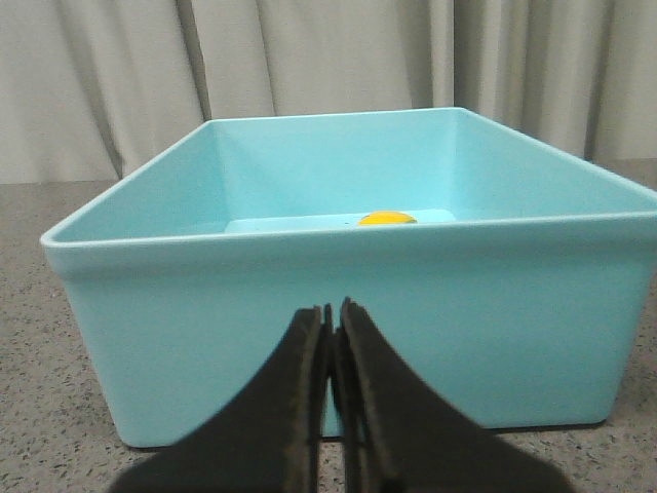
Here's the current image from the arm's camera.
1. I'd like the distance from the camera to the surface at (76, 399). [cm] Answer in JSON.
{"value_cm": 25.9}
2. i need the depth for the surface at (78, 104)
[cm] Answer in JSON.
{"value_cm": 65.9}
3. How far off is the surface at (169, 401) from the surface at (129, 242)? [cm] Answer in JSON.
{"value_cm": 7.3}
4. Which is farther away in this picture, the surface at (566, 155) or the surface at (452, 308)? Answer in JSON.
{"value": "surface at (566, 155)"}
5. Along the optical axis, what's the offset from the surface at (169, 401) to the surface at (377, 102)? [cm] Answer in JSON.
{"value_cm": 44.6}
